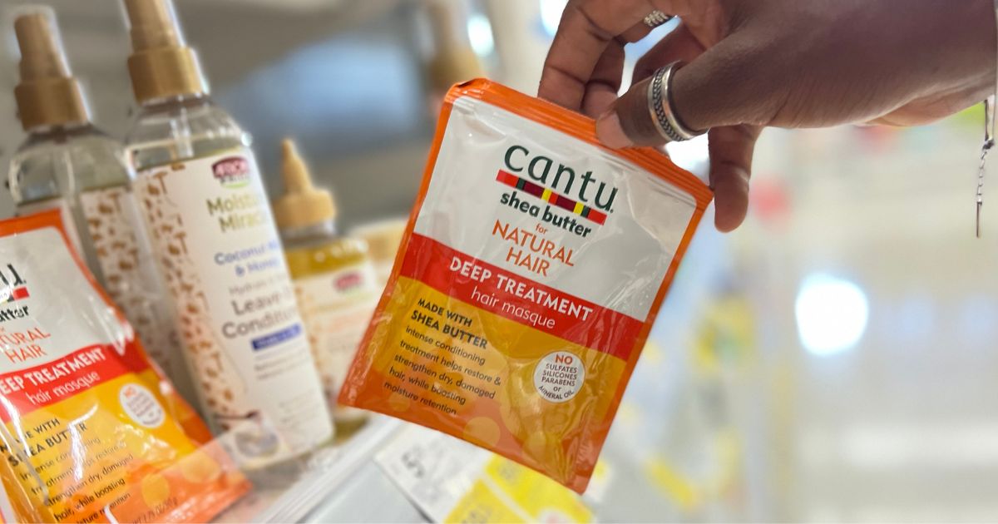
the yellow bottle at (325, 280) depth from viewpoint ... 45 cm
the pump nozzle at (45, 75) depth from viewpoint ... 36 cm
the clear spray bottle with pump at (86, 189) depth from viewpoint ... 38 cm
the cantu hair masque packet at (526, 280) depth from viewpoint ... 33 cm
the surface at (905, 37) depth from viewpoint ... 32 cm
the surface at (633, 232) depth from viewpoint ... 33 cm
